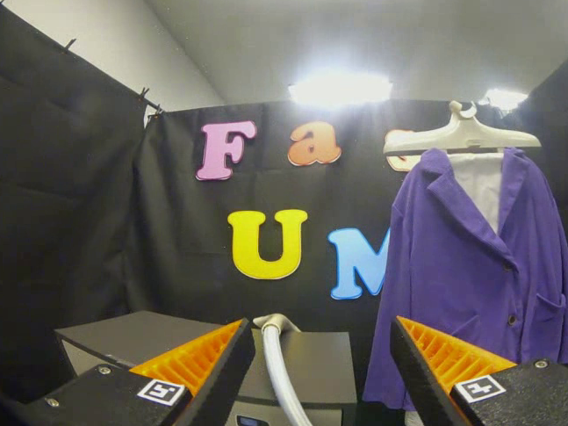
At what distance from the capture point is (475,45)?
1777 millimetres

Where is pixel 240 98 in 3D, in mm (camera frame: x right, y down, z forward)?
(-549, -1520, 3114)

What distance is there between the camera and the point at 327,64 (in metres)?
2.477

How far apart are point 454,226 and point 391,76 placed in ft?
9.416

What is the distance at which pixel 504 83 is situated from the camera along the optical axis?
2.240 m

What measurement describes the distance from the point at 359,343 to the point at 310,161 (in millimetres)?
811

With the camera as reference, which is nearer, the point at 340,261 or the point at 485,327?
the point at 485,327

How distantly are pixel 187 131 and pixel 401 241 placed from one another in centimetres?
109.7

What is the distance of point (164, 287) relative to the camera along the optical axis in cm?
100.4

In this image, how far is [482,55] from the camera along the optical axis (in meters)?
1.897

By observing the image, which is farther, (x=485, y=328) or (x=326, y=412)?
(x=485, y=328)

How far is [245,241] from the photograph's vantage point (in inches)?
41.78

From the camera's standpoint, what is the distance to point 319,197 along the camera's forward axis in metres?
1.081

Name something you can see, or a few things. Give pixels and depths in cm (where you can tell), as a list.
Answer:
- pale hose (298, 408): 26.7 cm
- purple jacket (478, 268): 39.3 cm
- pale hanger (461, 134)

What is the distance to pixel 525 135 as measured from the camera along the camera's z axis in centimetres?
45.1

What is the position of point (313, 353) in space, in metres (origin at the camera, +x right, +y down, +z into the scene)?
(0.044, 0.283, 0.447)

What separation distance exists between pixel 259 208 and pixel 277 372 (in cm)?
82.5

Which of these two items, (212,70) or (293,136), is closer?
(293,136)
